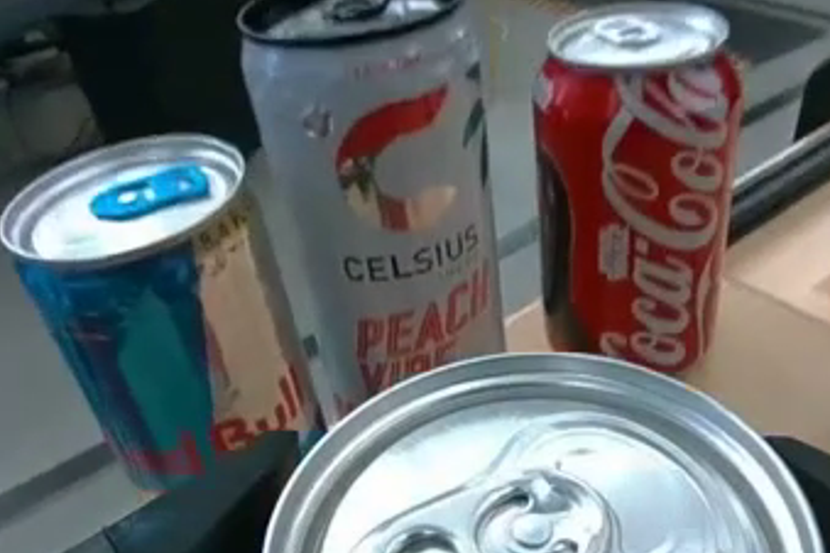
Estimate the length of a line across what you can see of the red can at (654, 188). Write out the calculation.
True size ~ 6.0 cm
Edges: (539, 188), (730, 188)
Apparent size = 730 - 539 = 191 px
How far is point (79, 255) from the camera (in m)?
0.153
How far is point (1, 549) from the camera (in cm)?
136.5
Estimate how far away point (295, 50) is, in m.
0.167
